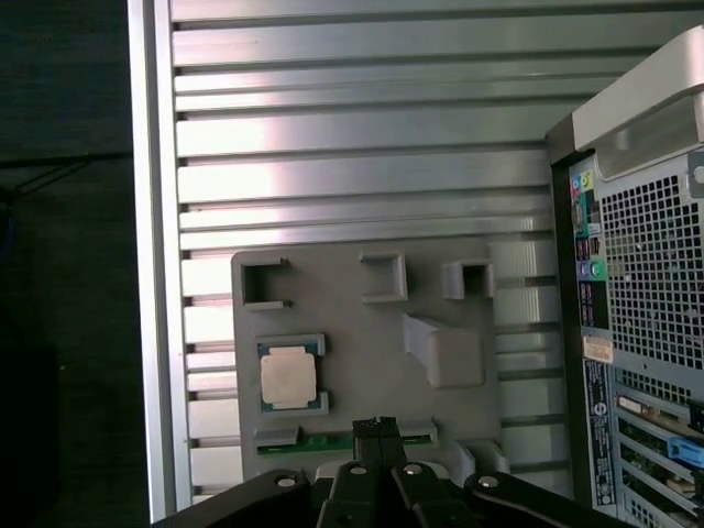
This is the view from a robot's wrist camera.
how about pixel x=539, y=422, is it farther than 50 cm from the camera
no
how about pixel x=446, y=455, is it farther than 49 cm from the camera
no
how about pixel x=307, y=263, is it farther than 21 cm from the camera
yes
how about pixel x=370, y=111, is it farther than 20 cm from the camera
yes
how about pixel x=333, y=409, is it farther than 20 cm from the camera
yes
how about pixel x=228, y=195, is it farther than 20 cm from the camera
yes
